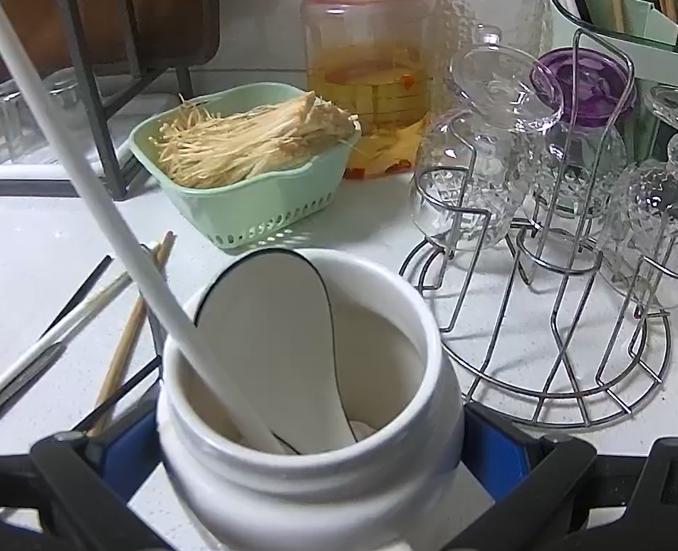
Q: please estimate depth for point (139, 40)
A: 387mm from the camera.
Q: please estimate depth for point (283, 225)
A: 347mm from the camera.
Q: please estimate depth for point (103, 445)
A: 93mm from the camera.
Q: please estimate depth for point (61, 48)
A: 405mm from the camera.
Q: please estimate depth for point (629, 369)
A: 248mm from the camera.
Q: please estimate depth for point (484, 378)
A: 253mm from the camera.
